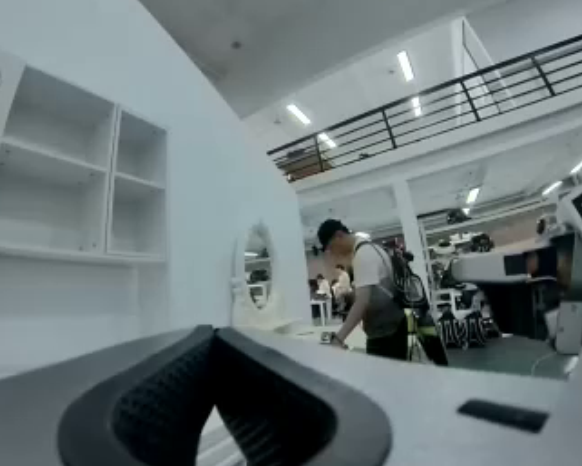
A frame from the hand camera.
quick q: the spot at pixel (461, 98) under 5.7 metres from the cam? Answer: yes
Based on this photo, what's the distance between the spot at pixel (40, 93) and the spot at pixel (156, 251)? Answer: about 0.80 metres
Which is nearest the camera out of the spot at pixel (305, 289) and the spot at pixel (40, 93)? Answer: the spot at pixel (40, 93)
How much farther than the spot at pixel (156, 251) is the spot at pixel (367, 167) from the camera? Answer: about 3.50 metres
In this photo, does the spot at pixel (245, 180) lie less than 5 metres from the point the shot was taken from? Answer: yes
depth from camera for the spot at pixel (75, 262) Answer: about 0.88 metres
